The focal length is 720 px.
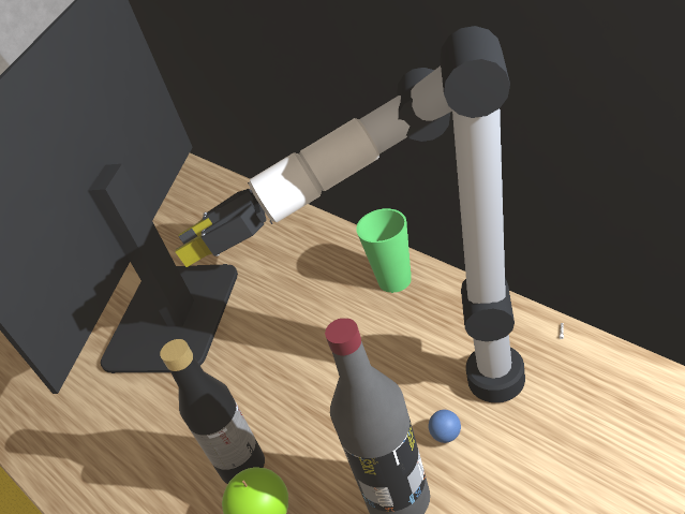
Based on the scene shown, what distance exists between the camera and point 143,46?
1099mm

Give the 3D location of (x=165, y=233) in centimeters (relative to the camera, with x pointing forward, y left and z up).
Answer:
(132.9, 32.1, 4.3)

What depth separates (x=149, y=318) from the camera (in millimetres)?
1156

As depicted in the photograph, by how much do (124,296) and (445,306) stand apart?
21.38 inches

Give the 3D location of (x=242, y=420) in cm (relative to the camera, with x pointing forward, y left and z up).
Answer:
(86.5, 11.8, -19.4)

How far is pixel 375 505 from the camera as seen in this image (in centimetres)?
79.1

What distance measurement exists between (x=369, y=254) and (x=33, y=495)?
54.9cm

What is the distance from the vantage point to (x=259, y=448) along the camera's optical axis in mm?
917

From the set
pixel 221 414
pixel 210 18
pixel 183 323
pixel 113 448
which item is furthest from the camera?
pixel 210 18

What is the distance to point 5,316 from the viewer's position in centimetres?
80.7

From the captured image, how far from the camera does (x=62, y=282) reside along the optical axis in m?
0.90

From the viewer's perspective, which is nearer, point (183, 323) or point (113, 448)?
point (113, 448)

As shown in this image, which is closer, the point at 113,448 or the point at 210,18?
the point at 113,448

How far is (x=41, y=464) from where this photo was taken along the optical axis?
3.294ft

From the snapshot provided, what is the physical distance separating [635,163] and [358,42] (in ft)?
1.74

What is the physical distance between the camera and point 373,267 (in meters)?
1.06

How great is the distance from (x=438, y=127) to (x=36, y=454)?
27.99 inches

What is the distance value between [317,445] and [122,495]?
0.26 metres

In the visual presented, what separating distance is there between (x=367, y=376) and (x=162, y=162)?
24.11 inches

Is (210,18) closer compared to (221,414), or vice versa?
(221,414)

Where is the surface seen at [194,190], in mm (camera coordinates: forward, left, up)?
(1411, 285, 129)

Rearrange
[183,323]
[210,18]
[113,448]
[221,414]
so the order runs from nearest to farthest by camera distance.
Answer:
[221,414] < [113,448] < [183,323] < [210,18]

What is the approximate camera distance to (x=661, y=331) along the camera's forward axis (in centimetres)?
120.0
